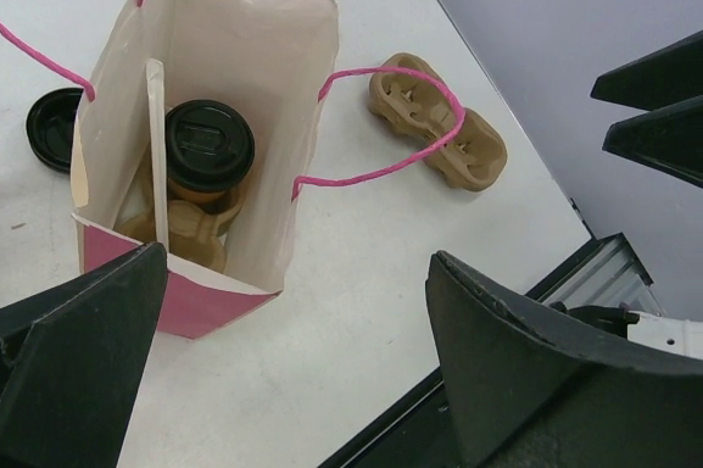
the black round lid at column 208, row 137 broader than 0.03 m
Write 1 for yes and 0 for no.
1
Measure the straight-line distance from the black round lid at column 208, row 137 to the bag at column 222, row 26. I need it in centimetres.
~9.8 cm
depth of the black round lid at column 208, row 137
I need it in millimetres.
~424 mm
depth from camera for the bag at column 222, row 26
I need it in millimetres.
~371 mm
